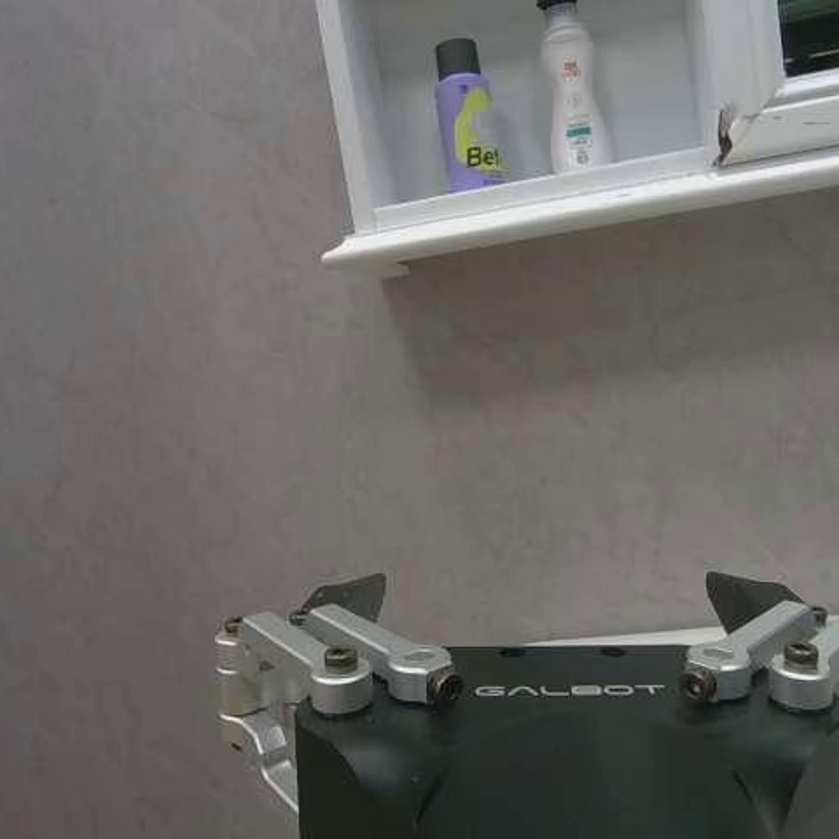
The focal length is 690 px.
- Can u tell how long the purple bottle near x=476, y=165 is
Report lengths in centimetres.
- Along its longest axis, the purple bottle near x=476, y=165 measures 11.2 centimetres.
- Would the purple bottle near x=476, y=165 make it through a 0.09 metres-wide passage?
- yes
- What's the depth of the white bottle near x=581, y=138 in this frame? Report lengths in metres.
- From where the picture was taken, the white bottle near x=581, y=138 is about 0.538 metres away.
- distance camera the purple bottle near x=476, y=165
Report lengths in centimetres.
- The camera is separated from the purple bottle near x=476, y=165 by 53.5 centimetres.
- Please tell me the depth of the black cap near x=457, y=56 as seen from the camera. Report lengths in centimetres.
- The range from the camera to the black cap near x=457, y=56 is 53.0 centimetres.
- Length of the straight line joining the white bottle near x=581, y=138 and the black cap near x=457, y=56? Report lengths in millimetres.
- In the real scene, the white bottle near x=581, y=138 and the black cap near x=457, y=56 are separated by 115 millimetres, point to point.
